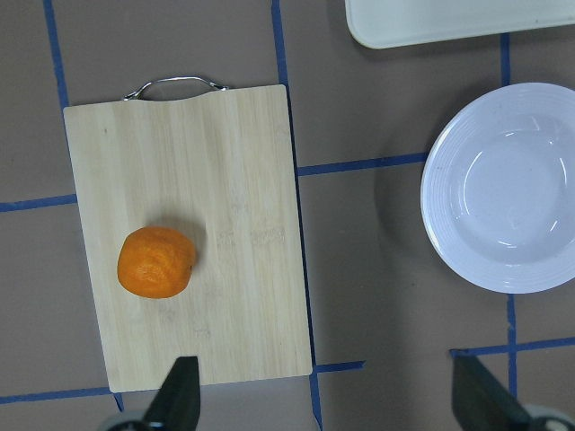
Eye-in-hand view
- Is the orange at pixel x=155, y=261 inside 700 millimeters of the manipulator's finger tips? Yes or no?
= yes
